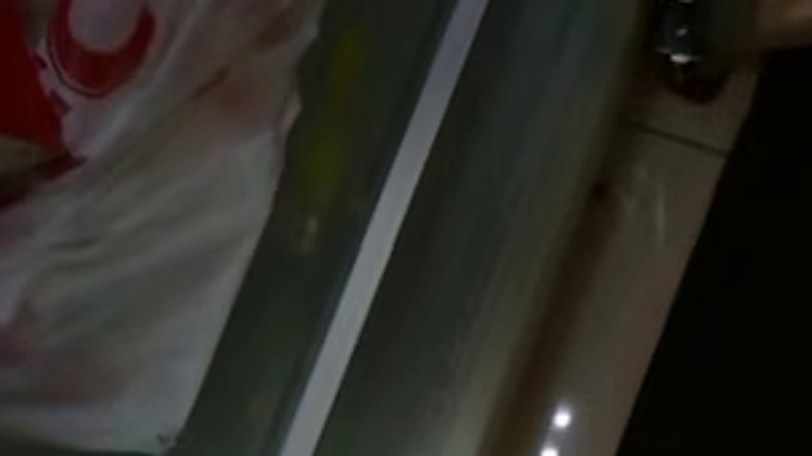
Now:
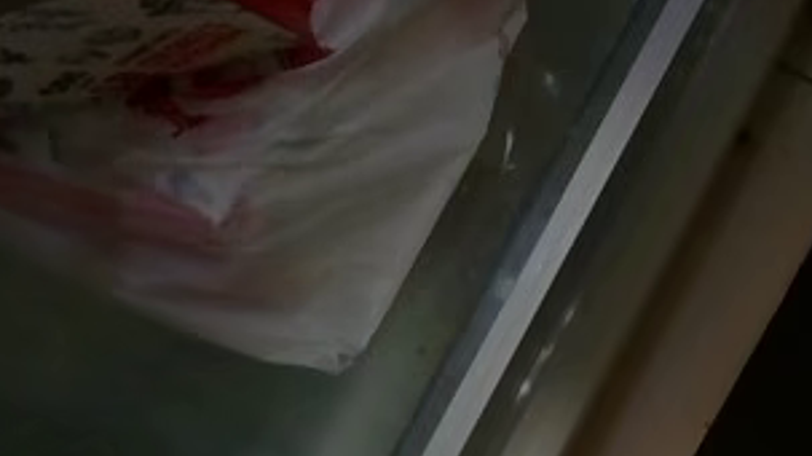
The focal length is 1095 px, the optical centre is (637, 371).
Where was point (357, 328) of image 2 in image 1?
[172, 409]
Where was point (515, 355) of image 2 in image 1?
[330, 414]
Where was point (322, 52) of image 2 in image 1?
[77, 160]
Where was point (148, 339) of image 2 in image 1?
out of view
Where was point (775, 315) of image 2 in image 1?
[654, 356]
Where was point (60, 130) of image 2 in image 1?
out of view
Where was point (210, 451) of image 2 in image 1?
out of view
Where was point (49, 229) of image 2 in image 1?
out of view
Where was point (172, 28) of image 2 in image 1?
out of view
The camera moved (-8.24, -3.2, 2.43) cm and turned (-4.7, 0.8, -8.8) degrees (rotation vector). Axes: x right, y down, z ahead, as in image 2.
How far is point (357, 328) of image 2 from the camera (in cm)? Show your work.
Match in image 1: (172, 409)
Lens distortion: small
Corrected for the turn = (172, 409) rotated by (4.7, -0.8, 8.8) degrees = (159, 246)
Parallax in x = 159 - 357 = -198 px
Pixels from centre = 159 - 637 = -478 px
Depth = (focal length · move right - pixels from centre · move ahead) / parallax = (1095 · (-8.24) - (-478) · 2.43) / (-198) = (-9022.8 - (-1161.54)) / (-198) = -7861.26 / (-198) = 39.7 cm
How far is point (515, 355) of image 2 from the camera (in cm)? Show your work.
Match in image 1: (330, 414)
Lens distortion: small
Corrected for the turn = (330, 414) rotated by (4.7, -0.8, 8.8) degrees = (317, 276)
Parallax in x = 317 - 515 = -198 px
Pixels from centre = 317 - 637 = -320 px
Depth = (focal length · move right - pixels from centre · move ahead) / parallax = (1095 · (-8.24) - (-320) · 2.43) / (-198) = (-9022.8 - (-777.6)) / (-198) = -8245.2 / (-198) = 41.6 cm
